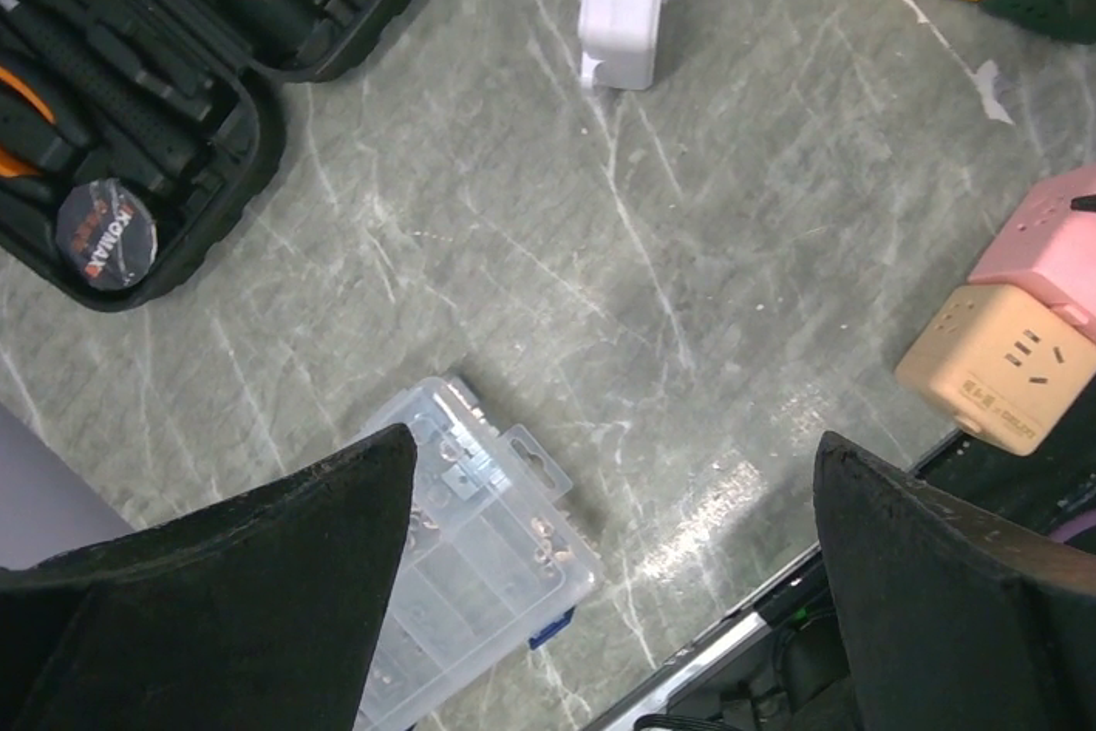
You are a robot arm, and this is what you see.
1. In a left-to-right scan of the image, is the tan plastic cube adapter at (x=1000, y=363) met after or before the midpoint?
after
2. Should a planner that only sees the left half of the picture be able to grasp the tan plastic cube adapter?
no
